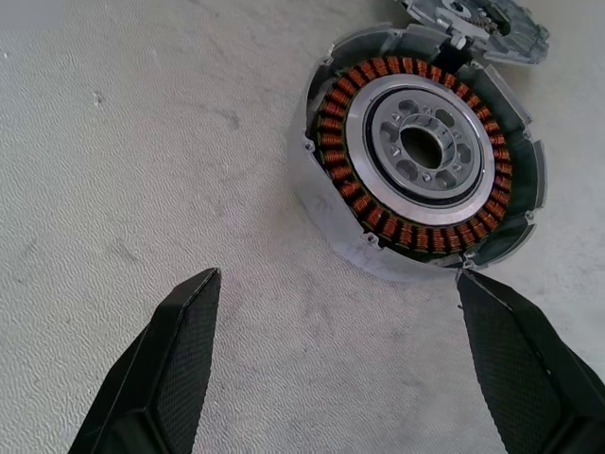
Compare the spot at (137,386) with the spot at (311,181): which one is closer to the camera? spot at (137,386)
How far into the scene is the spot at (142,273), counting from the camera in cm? 11.1
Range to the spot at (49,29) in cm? 12.9
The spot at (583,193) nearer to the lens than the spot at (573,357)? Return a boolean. False
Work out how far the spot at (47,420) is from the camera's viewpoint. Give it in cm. 9.4
